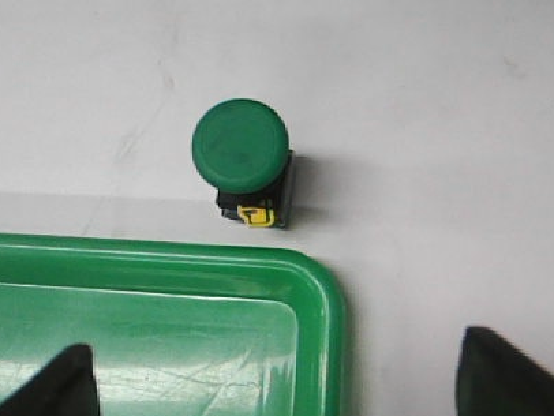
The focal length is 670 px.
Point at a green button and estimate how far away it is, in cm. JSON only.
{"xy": [239, 139], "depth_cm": 26.1}
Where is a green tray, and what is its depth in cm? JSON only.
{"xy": [214, 341], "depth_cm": 31.8}
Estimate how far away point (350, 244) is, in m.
0.32
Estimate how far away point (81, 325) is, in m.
0.33
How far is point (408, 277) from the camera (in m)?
0.32
